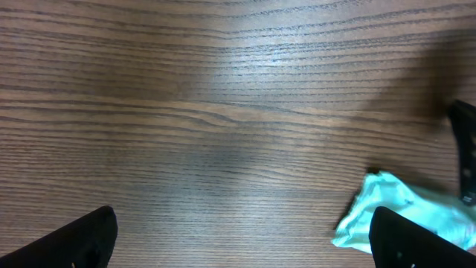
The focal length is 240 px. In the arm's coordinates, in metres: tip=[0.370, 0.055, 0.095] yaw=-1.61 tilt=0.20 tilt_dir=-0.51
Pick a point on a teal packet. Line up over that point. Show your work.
Teal packet: pixel (433, 209)
Going straight down, the gripper lands at: (226, 140)
Offset right in the image ≈ 0.206 m
Offset up in the image ≈ -0.077 m
Image right, in the arm's axes = (cos(yaw), sin(yaw)) = (cos(-1.61), sin(-1.61)) = (-0.039, -0.999)
Image up, in the arm's axes = (-sin(yaw), cos(yaw)) = (0.999, -0.039)
Move = offset right · image right + offset up · image up = 0.206 · (-0.039, -0.999) + (-0.077) · (0.999, -0.039) = (-0.085, -0.203) m
Goal = tip + move = (0.370, 0.055) + (-0.085, -0.203) = (0.285, -0.148) m
Distance to move = √((-0.085)² + (-0.203)²) = 0.220 m
Lined up to begin with (within 0.02 m)? 0.220 ≥ 0.02, so no
